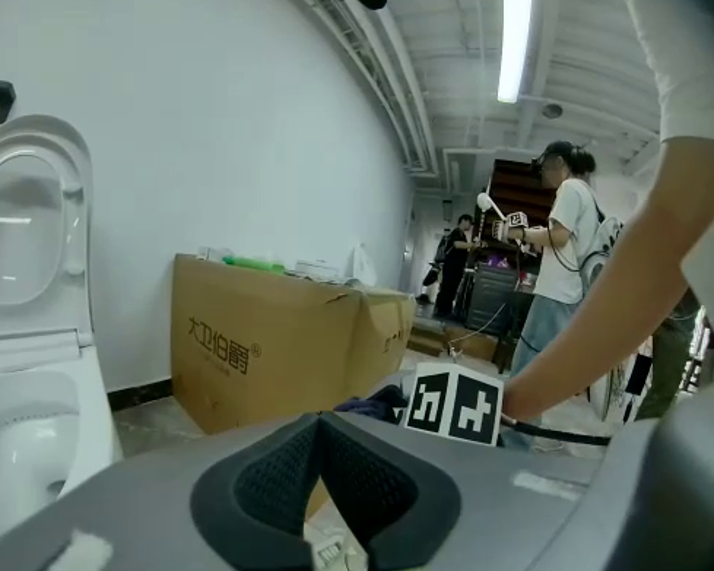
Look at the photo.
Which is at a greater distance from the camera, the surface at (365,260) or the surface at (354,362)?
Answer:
the surface at (365,260)
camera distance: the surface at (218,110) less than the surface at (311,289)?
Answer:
no
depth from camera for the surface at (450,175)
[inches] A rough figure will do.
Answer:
133 in
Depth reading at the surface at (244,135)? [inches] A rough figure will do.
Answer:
34 in
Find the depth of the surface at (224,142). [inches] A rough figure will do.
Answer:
30 in
